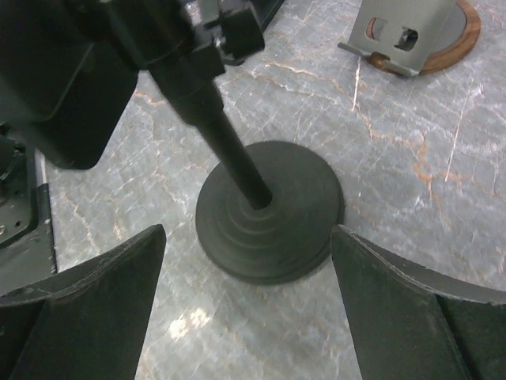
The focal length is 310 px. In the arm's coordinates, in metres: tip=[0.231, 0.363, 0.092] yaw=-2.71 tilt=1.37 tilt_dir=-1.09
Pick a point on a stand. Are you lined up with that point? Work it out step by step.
Stand: at (412, 39)
Where the gripper would land if lowered straight down: (274, 267)
Offset right in the image ≈ 0.120 m
Offset up in the image ≈ 0.160 m
Image right, in the arm's axes = (cos(yaw), sin(yaw)) = (cos(-2.71), sin(-2.71)) = (-0.908, -0.418)
Image up, in the arm's axes = (-sin(yaw), cos(yaw)) = (0.418, -0.908)
Move = offset right × image right + offset up × image up = 0.120 × (-0.908, -0.418) + 0.160 × (0.418, -0.908) = (-0.042, -0.195) m
New position = tip + move = (0.231, 0.363) + (-0.042, -0.195) = (0.189, 0.168) m
Length of the move = √((-0.042)² + (-0.195)²) = 0.199 m
Lined up (within 0.02 m)? 0.199 ≥ 0.02, so no
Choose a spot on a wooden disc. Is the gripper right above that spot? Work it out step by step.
Wooden disc: at (445, 58)
Where the gripper would land if lowered straight down: (274, 267)
Offset right in the image ≈ 0.145 m
Offset up in the image ≈ 0.151 m
Image right, in the arm's axes = (cos(yaw), sin(yaw)) = (cos(-2.71), sin(-2.71)) = (-0.908, -0.418)
Image up, in the arm's axes = (-sin(yaw), cos(yaw)) = (0.418, -0.908)
Move = offset right × image right + offset up × image up = 0.145 × (-0.908, -0.418) + 0.151 × (0.418, -0.908) = (-0.069, -0.198) m
New position = tip + move = (0.231, 0.363) + (-0.069, -0.198) = (0.162, 0.165) m
Length of the move = √((-0.069)² + (-0.198)²) = 0.210 m
Lined up (within 0.02 m)? 0.210 ≥ 0.02, so no
